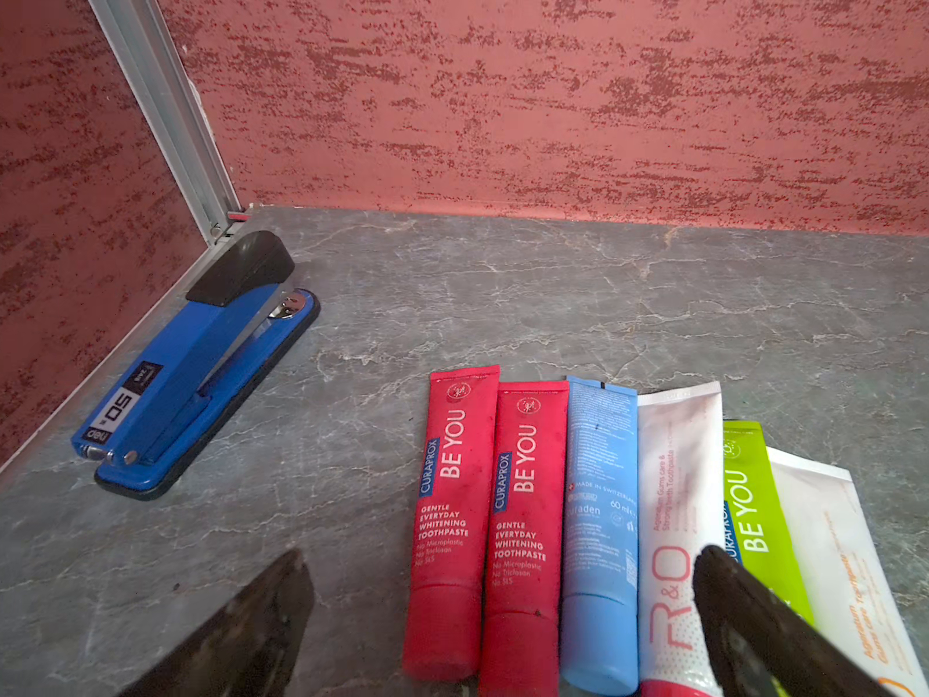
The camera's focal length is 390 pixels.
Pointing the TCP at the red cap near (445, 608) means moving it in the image down.
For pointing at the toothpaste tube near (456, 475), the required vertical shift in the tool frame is down.
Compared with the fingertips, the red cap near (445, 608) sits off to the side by 2.1 cm left.
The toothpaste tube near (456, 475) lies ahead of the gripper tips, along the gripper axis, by 8.1 cm.
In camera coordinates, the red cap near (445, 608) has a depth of 14.4 cm.
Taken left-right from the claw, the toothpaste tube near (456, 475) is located 2.2 cm left.
